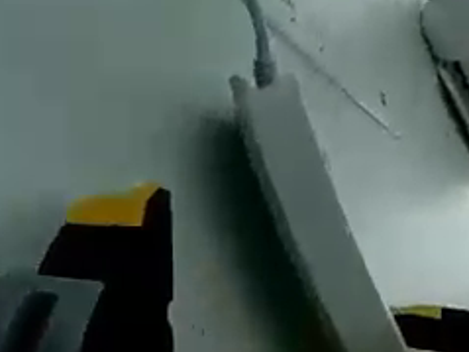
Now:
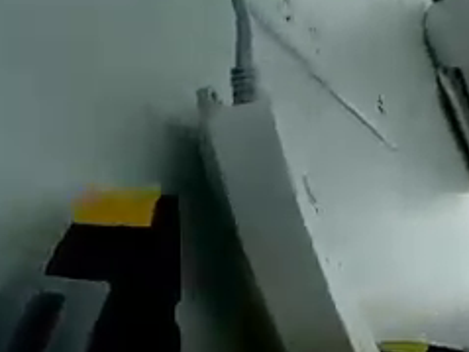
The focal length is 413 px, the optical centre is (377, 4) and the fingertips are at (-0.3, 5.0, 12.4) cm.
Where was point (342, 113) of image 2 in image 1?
[347, 104]
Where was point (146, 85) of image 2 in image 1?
[168, 86]
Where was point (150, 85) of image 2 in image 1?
[173, 85]
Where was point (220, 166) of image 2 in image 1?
[261, 148]
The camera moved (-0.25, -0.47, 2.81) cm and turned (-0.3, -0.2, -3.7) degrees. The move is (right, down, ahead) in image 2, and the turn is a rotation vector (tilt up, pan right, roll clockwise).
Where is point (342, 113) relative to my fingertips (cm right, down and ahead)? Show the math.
Match in image 1: (347, 104)
Lens distortion: too large to triangulate
Depth by eye ≈ 32.0 cm
Right of the camera ≈ -2.8 cm
Down from the camera ≈ 8.6 cm
From the fingertips = (right, down, depth) - fingertips = (-2.8, 8.6, 32.0) - (-0.3, 5.0, 12.4) = (-2.5, 3.6, 19.6) cm
Between the fingers? no
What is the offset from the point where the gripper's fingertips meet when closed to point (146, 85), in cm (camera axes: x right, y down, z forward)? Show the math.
Match in image 1: (168, 86)
Lens distortion: too large to triangulate
Depth by eye ≈ 14.5 cm
Right of the camera ≈ -9.3 cm
Down from the camera ≈ 3.2 cm
From the fingertips = (right, down, depth) - fingertips = (-9.3, 3.2, 14.5) - (-0.3, 5.0, 12.4) = (-9.0, -1.8, 2.1) cm
Between the fingers? no
